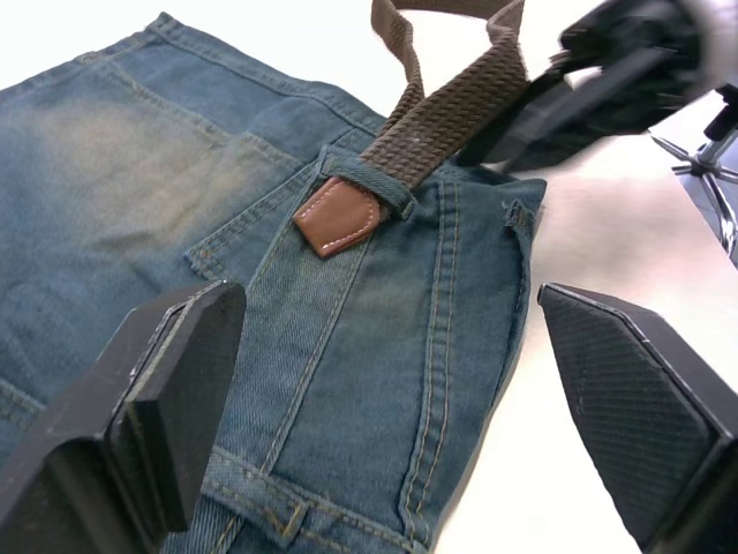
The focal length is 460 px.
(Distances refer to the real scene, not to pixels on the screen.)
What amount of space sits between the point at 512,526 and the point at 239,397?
0.129m

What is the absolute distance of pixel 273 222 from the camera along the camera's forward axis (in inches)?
10.66

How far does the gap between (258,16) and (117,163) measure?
0.770 ft

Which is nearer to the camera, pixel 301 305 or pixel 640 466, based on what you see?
pixel 640 466

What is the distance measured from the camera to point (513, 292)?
0.247 meters

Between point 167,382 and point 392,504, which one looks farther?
point 392,504

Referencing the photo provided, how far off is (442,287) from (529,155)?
0.274 ft

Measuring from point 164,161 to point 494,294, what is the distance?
0.761 ft

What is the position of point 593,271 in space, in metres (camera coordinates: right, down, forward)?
(0.135, -0.003, 0.273)

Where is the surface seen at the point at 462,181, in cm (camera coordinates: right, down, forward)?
(6.0, -6.0, 28.9)

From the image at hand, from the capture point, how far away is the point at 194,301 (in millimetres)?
78

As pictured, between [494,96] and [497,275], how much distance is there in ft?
0.313

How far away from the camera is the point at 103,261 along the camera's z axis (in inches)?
9.93

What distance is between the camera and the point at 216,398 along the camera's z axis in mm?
81

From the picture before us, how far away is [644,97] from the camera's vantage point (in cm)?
20.7

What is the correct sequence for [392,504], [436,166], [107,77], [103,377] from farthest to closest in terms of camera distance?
[107,77], [436,166], [392,504], [103,377]

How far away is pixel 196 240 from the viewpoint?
0.262 metres

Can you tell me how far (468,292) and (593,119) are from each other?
4.02 inches

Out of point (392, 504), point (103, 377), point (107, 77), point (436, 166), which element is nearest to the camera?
point (103, 377)

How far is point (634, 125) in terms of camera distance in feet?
0.698

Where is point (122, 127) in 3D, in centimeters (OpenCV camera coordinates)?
(-17.8, -10.8, 32.9)

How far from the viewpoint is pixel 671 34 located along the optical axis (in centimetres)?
19.8

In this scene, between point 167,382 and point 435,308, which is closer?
point 167,382
